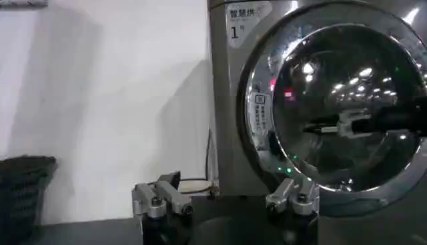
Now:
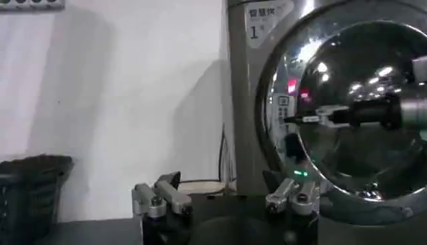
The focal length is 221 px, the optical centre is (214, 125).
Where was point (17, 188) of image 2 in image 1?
out of view
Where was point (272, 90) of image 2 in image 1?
[250, 89]
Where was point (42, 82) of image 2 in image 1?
[23, 81]
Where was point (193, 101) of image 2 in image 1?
[180, 101]
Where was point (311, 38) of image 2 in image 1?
[287, 39]
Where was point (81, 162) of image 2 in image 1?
[65, 163]
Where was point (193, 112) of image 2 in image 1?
[180, 111]
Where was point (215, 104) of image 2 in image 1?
[202, 104]
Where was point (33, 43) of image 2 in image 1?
[14, 40]
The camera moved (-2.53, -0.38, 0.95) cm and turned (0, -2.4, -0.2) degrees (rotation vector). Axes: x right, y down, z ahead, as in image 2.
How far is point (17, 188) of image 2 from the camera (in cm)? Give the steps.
In image 1: out of view, so can't triangulate
Depth ~ 113.9 cm
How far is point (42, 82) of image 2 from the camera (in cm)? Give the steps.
In image 1: (23, 81)
Lens distortion: small
With the camera's turn undone = (23, 81) rotated by (0, 2.4, 0.2) degrees = (39, 82)
Disparity in x = 39 - 42 = -3 px, too small to triangulate
Depth ~ 148.5 cm
